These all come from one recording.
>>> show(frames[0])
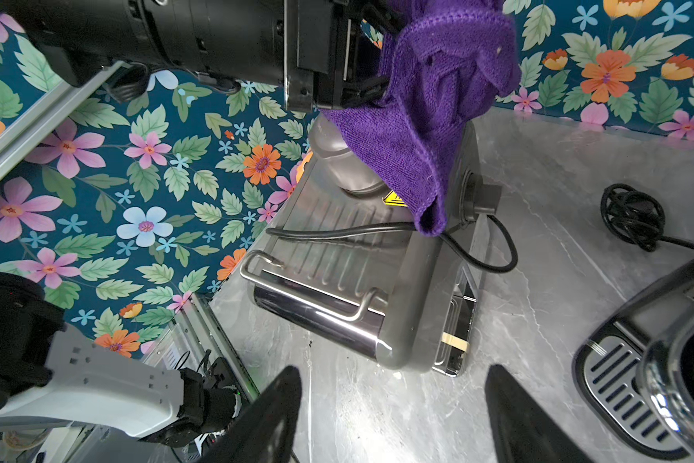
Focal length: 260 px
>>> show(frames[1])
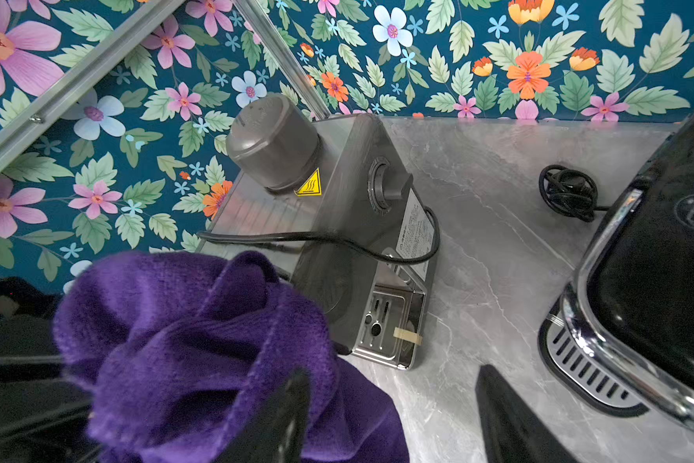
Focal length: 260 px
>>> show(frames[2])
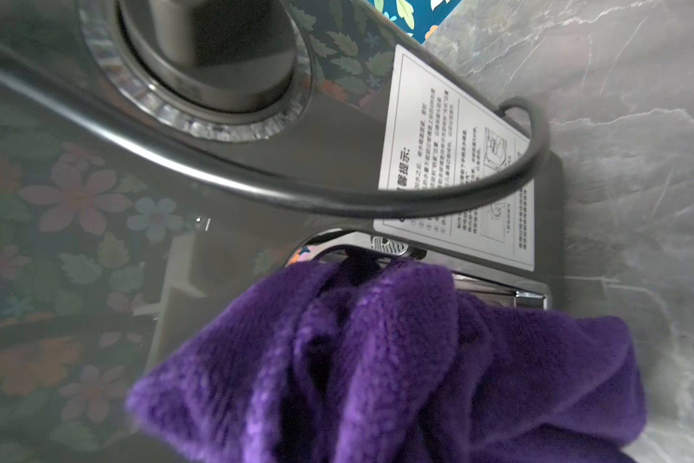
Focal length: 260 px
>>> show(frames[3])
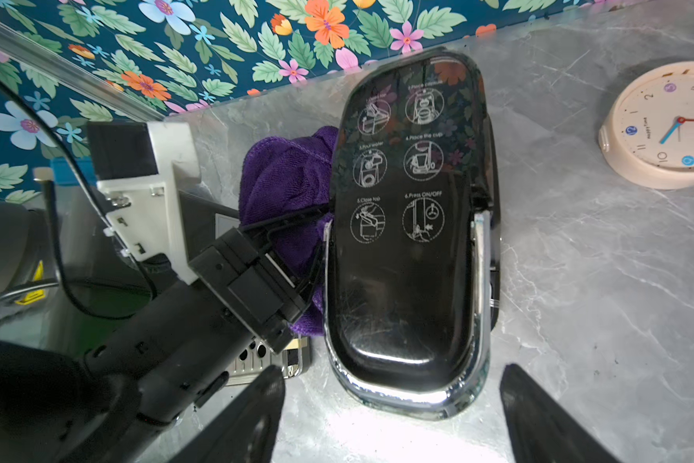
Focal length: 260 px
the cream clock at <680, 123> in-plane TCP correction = Right 12.2 inches and up 2.3 inches.
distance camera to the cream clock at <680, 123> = 11.0 inches.
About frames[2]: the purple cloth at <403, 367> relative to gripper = Right 0.1 inches, up 1.7 inches and back 1.1 inches.
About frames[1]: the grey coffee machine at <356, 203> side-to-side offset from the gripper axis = Left 1.1 inches.
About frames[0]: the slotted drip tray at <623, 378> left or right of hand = Right.
